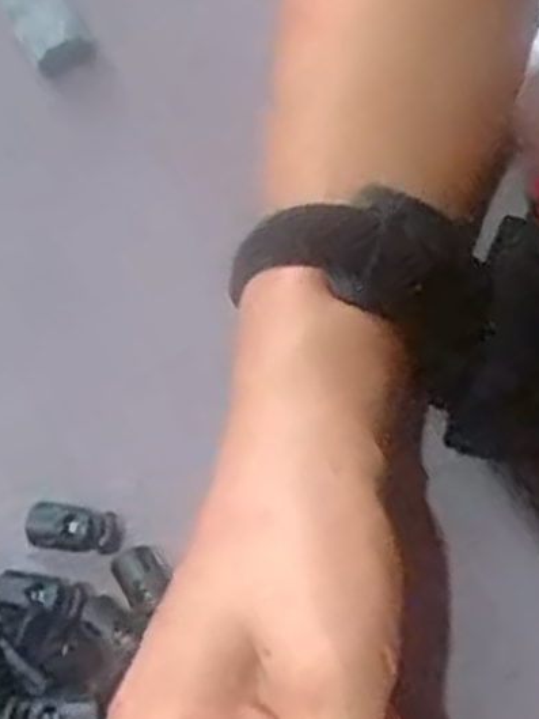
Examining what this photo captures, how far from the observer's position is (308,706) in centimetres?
23.3

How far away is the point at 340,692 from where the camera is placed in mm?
235

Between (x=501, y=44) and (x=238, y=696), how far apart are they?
21.1cm

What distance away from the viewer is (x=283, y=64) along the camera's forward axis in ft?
1.04

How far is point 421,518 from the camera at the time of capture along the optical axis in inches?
13.04

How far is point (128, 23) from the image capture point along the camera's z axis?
1.312ft

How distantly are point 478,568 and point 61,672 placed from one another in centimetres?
12.8

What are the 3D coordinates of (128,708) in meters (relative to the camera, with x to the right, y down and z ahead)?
(-0.032, 0.079, 0.245)

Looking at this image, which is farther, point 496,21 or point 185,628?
point 496,21

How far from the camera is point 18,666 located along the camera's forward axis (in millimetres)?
311

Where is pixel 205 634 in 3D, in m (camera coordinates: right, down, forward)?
(-0.015, 0.061, 0.242)

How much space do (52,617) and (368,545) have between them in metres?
0.12

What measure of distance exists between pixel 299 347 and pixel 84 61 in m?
0.18

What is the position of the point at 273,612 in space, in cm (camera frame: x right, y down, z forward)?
(0.1, 5.6, 24.1)

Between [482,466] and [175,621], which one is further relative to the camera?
[482,466]

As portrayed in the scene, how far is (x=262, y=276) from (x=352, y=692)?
112mm

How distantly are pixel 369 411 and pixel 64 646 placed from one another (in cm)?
11.8

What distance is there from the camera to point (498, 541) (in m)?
0.33

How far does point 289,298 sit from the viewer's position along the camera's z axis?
0.28m

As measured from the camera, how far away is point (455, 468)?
33.1 centimetres

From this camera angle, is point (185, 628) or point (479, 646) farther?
point (479, 646)
